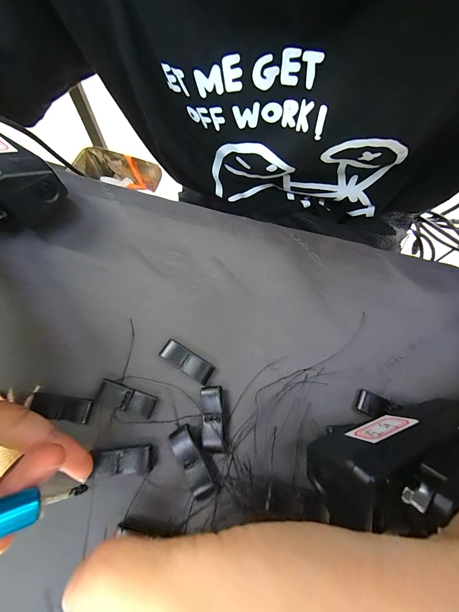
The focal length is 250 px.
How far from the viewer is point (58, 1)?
16.1 cm

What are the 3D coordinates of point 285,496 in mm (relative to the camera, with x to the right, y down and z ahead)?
(24, 83, 108)

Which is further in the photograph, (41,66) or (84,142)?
(84,142)

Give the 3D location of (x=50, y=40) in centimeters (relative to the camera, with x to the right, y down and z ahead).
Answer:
(-13.5, -20.1, 18.7)

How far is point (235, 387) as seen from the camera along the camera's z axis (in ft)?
0.41

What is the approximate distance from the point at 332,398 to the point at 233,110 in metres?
0.21

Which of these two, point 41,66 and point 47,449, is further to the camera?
point 41,66

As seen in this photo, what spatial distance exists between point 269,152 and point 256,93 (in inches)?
1.58

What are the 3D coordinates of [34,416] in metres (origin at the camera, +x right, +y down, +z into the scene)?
(-0.080, 0.046, 0.102)

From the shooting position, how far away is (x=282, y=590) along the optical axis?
42 mm

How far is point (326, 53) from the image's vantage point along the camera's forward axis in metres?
0.15

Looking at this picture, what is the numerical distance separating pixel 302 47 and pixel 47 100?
0.22 m

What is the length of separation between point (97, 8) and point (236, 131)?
114 millimetres

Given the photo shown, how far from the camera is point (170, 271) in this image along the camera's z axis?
14.3 cm

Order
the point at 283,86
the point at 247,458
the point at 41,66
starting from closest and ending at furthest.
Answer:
the point at 247,458 → the point at 283,86 → the point at 41,66

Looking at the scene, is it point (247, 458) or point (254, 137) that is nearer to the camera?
point (247, 458)

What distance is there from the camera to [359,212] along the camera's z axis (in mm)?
276

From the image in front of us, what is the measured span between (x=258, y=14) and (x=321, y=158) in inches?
3.69

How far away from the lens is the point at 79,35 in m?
0.18

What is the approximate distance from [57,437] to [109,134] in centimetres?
94.4

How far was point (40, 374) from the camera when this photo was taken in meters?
0.12

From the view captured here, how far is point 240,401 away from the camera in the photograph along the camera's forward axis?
0.12 meters

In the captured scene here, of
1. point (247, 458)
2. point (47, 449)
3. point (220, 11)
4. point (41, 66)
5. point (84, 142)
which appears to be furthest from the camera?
point (84, 142)
